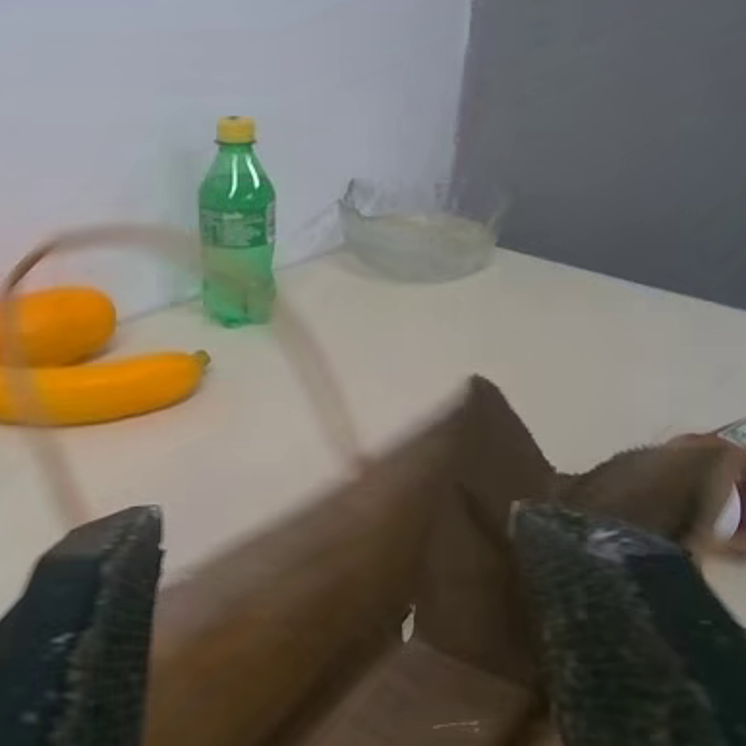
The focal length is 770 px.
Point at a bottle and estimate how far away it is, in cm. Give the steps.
Pixel: (236, 190)
Endpoints: (234, 116), (239, 325)
Span in the image = sqrt((239 - 234)^2 + (325 - 116)^2) = 209 px
True span ≈ 16.6 cm
Distance = focal length * true span / span in the image = 770 * 16.6 / 209 = 61.2 cm
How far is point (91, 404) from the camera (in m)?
0.511
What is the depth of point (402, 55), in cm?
78.2
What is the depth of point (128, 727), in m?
0.078
